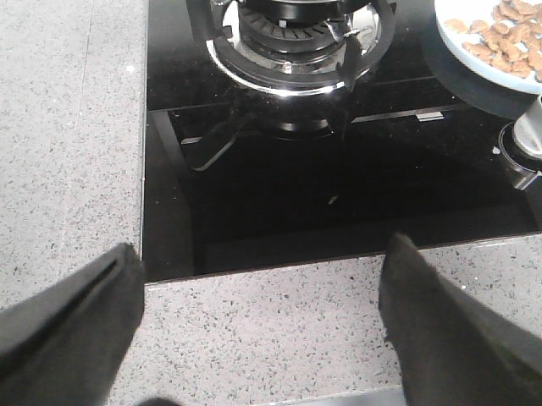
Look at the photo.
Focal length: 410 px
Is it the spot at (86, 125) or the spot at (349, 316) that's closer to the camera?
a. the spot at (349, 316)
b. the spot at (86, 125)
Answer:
a. the spot at (349, 316)
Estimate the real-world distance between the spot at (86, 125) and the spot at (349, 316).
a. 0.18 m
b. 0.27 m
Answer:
b. 0.27 m
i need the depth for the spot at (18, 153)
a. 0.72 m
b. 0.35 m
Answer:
b. 0.35 m
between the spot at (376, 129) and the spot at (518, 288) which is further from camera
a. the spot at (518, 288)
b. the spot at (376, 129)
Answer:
b. the spot at (376, 129)
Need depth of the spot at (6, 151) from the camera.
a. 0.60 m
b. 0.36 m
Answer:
b. 0.36 m
